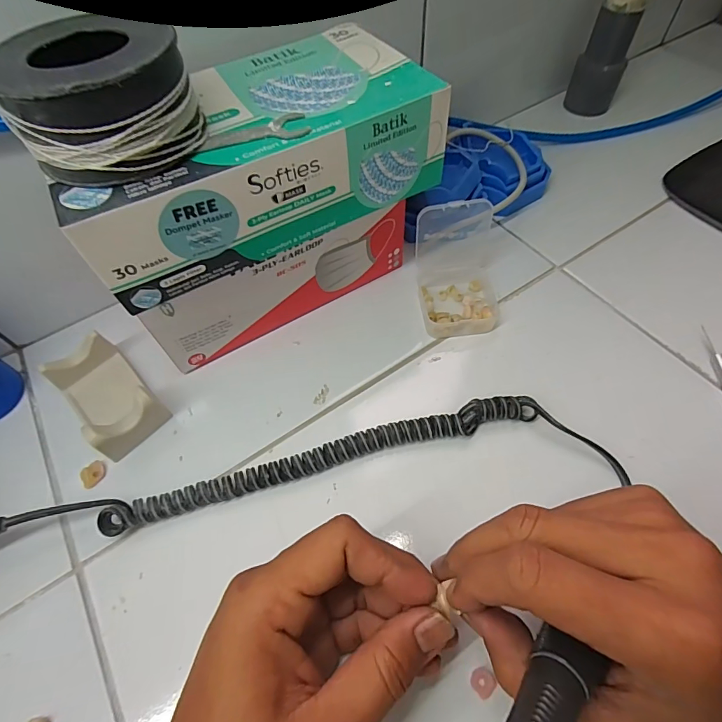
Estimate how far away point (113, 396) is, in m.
0.28
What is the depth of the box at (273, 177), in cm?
25.6
